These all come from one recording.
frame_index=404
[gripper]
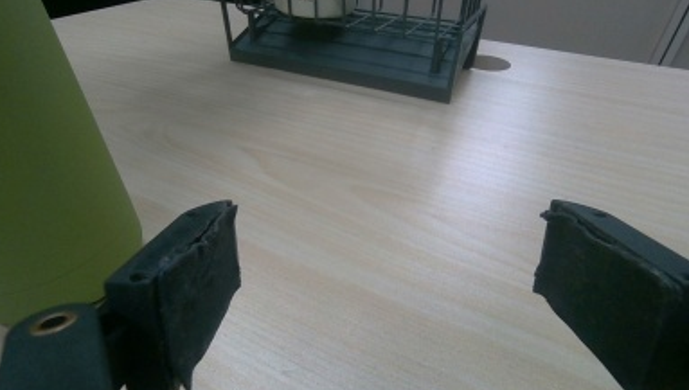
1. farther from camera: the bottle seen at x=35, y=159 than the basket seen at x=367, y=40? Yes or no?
no
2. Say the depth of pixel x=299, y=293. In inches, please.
6.7
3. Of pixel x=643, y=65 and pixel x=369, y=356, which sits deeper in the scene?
pixel x=643, y=65
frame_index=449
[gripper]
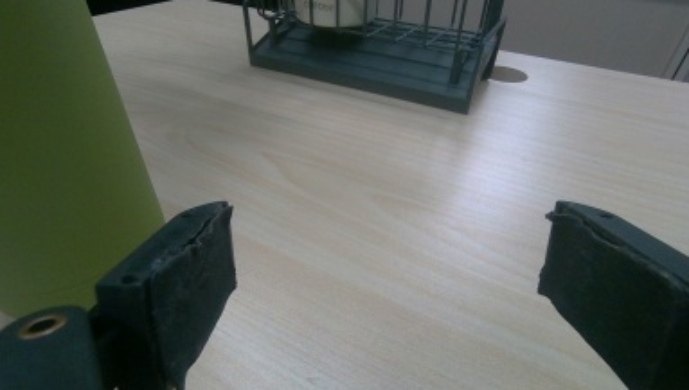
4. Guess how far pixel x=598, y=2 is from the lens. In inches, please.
50.1
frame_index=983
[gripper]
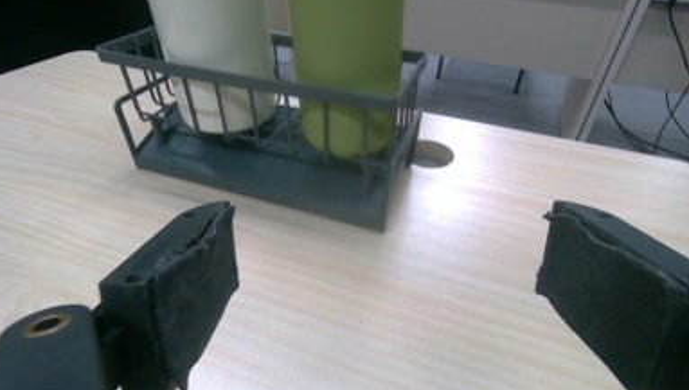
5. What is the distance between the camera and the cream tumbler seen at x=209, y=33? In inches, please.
10.0
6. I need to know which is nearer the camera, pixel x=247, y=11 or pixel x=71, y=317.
pixel x=71, y=317
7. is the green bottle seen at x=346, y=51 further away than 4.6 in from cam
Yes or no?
yes
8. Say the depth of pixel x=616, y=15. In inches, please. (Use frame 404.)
50.1
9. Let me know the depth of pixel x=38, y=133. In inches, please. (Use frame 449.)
4.7
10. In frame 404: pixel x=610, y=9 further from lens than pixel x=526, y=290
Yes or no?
yes
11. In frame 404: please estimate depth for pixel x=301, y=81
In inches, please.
14.0
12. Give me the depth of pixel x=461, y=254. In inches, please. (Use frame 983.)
10.6
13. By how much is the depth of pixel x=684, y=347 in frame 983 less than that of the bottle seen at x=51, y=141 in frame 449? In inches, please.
2.3
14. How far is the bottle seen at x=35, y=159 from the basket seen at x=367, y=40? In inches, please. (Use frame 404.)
11.9
